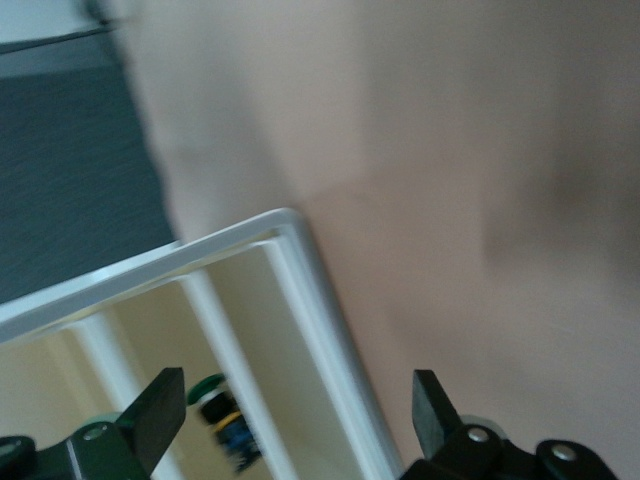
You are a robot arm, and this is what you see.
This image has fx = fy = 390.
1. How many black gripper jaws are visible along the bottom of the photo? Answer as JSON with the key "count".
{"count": 2}
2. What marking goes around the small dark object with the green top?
A yellow band
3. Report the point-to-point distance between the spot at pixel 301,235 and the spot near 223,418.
Approximately 5.8 inches.
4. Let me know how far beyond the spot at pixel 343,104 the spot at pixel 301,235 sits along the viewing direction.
Approximately 3.3 inches.
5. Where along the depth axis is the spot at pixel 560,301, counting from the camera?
Approximately 6.1 inches.
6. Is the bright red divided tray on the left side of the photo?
The divided tray is on the left, but it is white or cream rather than bright red.
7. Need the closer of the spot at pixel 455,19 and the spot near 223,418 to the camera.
The spot at pixel 455,19.
